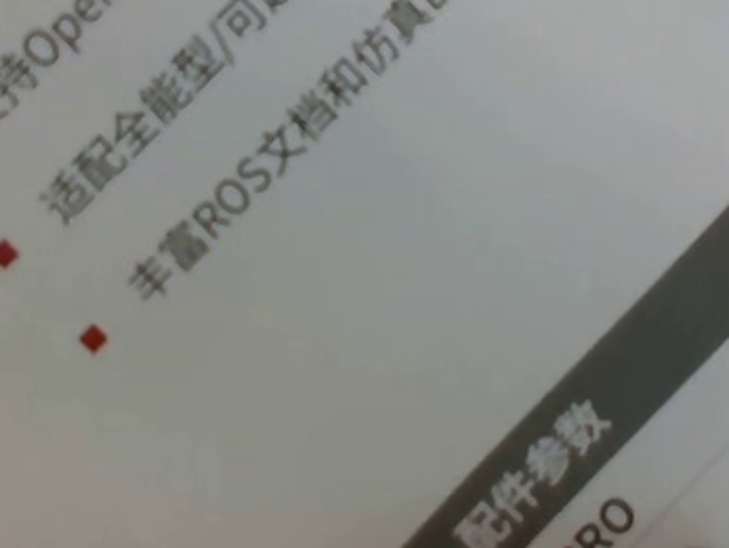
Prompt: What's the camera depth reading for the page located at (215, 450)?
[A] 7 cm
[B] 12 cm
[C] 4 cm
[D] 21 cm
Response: B

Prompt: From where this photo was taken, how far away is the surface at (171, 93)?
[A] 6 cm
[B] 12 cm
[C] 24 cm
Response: B

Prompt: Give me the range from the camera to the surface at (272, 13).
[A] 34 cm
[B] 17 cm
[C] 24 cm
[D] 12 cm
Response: D

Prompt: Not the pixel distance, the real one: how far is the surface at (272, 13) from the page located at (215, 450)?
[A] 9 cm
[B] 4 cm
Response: B

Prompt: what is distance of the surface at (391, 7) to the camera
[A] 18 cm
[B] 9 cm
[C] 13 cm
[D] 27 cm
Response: C

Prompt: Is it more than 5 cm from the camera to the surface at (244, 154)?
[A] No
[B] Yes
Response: B

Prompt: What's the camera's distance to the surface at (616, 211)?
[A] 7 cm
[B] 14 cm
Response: B

